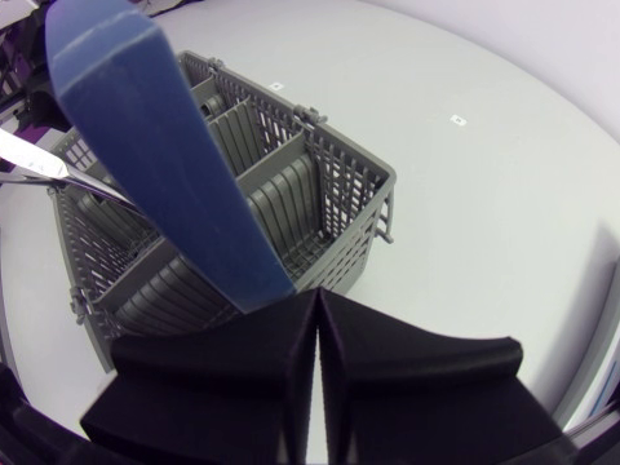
From this vantage point, how far off is the spot at pixel (528, 226), in mm? Answer: 228 millimeters
The spot at pixel (404, 10) is how far from the camera, in mm? Answer: 471 millimeters
Is the spot at pixel (454, 366) out past 20 millimeters from the camera? Reply YES or NO. Answer: YES
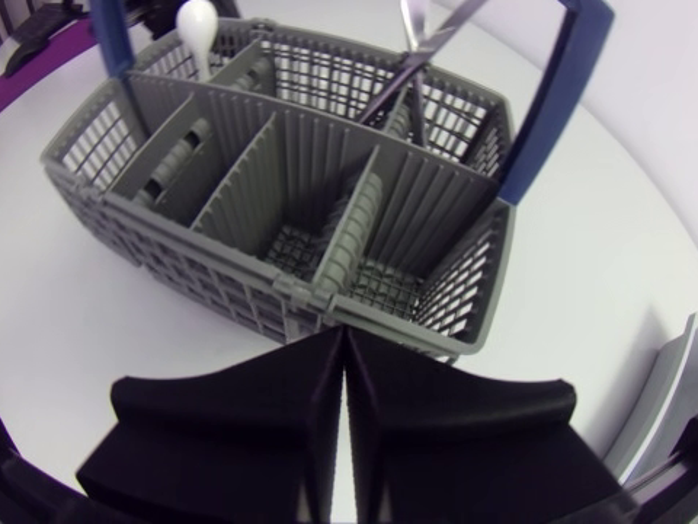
From this vantage point, how far off is the spot at pixel (556, 347), in mm? Answer: 225 millimeters
The spot at pixel (147, 357) is how far from the camera, in mm? Answer: 187 millimeters
Is the spot at pixel (79, 124) out past 92 millimeters from the camera? Reply YES or NO. Answer: YES
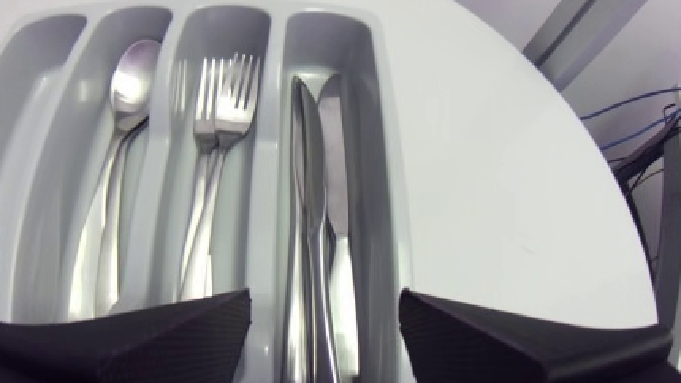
From this vantage point, how far off is the spot at pixel (255, 250), in mm? Answer: 175 millimeters
The spot at pixel (308, 274) is how far from the camera, in mm? Answer: 189 millimeters
Is the spot at pixel (65, 239) out past 80 millimeters from the camera? Reply YES or NO. Answer: YES
